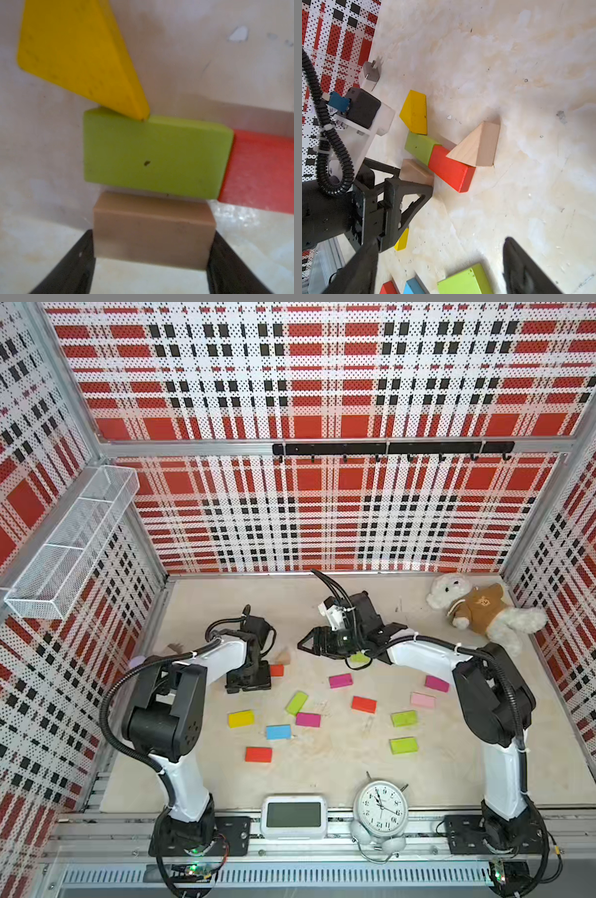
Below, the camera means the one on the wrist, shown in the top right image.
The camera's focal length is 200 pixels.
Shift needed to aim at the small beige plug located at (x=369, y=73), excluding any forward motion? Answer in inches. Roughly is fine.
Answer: 6 in to the left, 1 in up
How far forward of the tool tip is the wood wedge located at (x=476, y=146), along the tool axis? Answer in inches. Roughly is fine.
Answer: 4 in
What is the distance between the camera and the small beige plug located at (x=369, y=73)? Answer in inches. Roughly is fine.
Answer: 16 in
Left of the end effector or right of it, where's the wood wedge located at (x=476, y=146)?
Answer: Right
